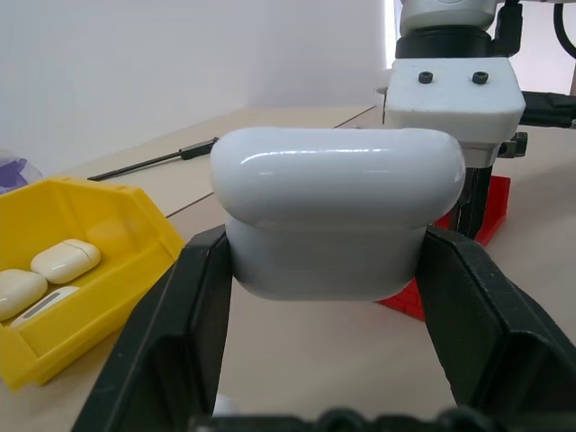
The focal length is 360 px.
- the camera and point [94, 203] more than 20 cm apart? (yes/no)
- Yes
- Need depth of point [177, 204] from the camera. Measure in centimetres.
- Around 39.9 cm
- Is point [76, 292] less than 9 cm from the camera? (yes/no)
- No
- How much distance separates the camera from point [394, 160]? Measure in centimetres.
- Around 6.8 cm
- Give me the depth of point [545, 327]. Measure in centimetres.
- Around 6.0 cm
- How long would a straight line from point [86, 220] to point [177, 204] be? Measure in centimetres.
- Around 11.6 cm
